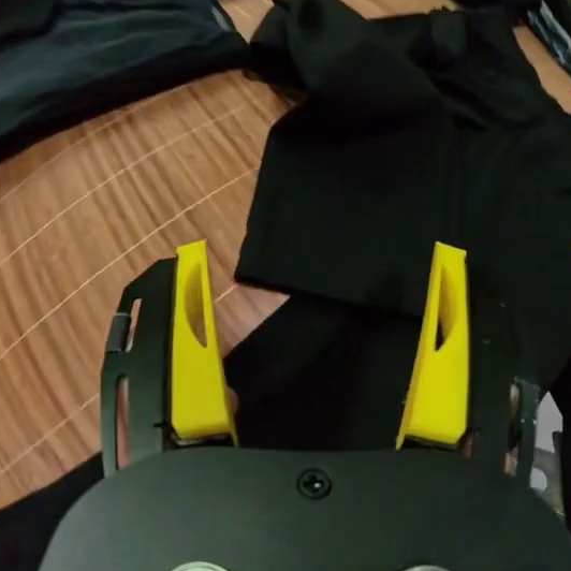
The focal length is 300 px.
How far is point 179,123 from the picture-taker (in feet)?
0.974

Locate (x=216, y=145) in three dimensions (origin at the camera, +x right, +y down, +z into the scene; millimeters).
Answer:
(-77, -149, 301)

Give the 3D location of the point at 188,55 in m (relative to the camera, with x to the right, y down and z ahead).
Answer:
(-0.116, -0.253, 0.269)

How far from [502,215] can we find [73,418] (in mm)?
562

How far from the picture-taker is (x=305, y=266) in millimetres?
290

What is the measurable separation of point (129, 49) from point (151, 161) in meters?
0.137

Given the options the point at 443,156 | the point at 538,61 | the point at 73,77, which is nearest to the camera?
the point at 73,77

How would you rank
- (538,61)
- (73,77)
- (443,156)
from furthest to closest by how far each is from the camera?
(538,61), (443,156), (73,77)

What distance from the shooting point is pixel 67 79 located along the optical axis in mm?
234

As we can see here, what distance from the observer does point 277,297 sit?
285mm

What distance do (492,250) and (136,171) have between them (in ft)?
1.437

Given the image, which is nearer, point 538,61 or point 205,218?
point 205,218

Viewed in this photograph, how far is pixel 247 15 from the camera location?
13.29 inches

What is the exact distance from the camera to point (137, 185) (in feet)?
0.919

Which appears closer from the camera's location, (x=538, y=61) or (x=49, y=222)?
(x=49, y=222)

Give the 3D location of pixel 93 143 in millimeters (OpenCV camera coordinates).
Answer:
(-219, -151, 279)

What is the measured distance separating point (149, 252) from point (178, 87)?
20.4 centimetres

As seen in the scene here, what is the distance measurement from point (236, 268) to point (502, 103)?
0.508m

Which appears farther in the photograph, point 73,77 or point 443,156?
point 443,156

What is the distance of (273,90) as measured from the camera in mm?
321

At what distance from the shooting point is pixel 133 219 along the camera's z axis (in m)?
0.274

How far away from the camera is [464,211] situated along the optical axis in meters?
0.341

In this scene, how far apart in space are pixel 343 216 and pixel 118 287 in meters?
0.234
